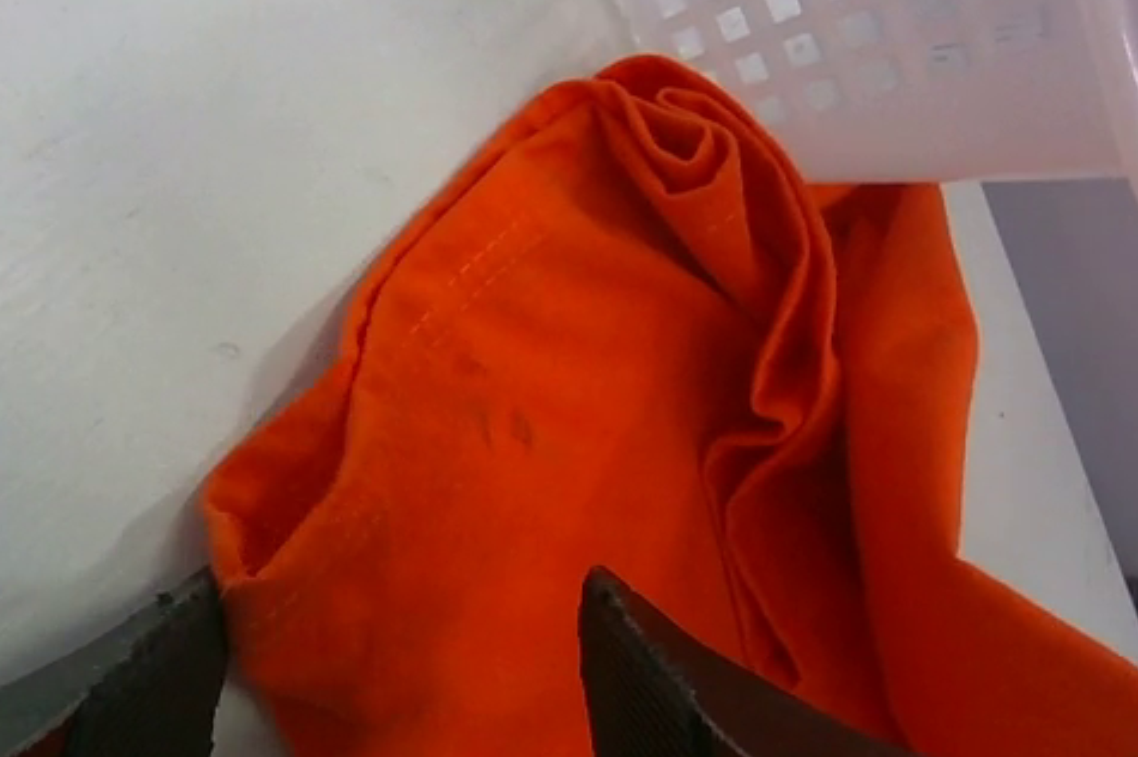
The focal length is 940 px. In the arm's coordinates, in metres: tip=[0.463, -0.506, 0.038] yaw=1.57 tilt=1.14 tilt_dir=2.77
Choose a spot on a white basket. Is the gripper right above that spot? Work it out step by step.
White basket: pixel (916, 34)
Where the gripper would land: (337, 627)
Gap right in the picture: about 0.078 m
Gap up in the picture: about 0.109 m
Picture right, in the arm's axes = (cos(yaw), sin(yaw)) = (cos(1.57), sin(1.57)) = (0.001, 1.000)
Picture up, in the arm's axes = (-sin(yaw), cos(yaw)) = (-1.000, 0.001)
Move = gap right * picture right + gap up * picture up = 0.078 * (0.001, 1.000) + 0.109 * (-1.000, 0.001) = (-0.109, 0.078) m
Target = tip + move = (0.463, -0.506) + (-0.109, 0.078) = (0.354, -0.428) m
Distance to move = sqrt((-0.109)^2 + 0.078^2) = 0.134 m
Lined up (within 0.02 m)? 0.134 >= 0.02, so no
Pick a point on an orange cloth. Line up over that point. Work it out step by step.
Orange cloth: pixel (664, 362)
Where the gripper would land: (337, 627)
Gap right in the picture: about 0.092 m
Gap up in the picture: about 0.064 m
Picture right, in the arm's axes = (cos(yaw), sin(yaw)) = (cos(1.57), sin(1.57)) = (0.001, 1.000)
Picture up, in the arm's axes = (-sin(yaw), cos(yaw)) = (-1.000, 0.001)
Move = gap right * picture right + gap up * picture up = 0.092 * (0.001, 1.000) + 0.064 * (-1.000, 0.001) = (-0.064, 0.092) m
Target = tip + move = (0.463, -0.506) + (-0.064, 0.092) = (0.399, -0.414) m
Distance to move = sqrt((-0.064)^2 + 0.092^2) = 0.112 m
Lined up to begin with (within 0.02 m)? 0.112 >= 0.02, so no
